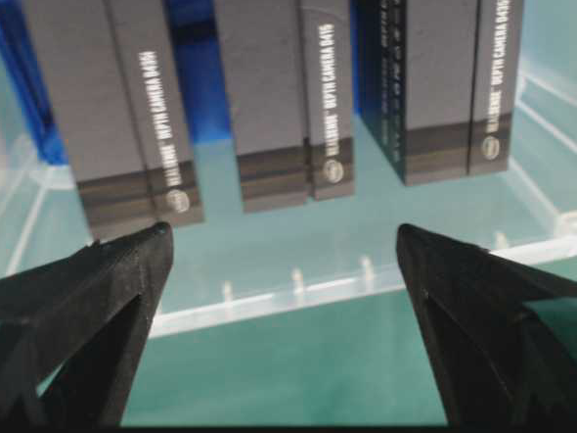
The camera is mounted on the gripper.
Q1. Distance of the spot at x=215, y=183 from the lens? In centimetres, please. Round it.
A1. Somewhere near 35 centimetres.

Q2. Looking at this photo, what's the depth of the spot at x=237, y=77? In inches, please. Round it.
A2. Somewhere near 10 inches.

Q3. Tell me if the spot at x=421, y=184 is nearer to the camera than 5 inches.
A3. no

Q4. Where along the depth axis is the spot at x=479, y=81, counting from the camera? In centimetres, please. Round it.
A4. The depth is 28 centimetres.

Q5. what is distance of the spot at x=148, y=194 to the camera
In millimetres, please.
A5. That's 284 millimetres.

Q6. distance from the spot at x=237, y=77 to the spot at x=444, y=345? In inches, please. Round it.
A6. I get 6 inches.

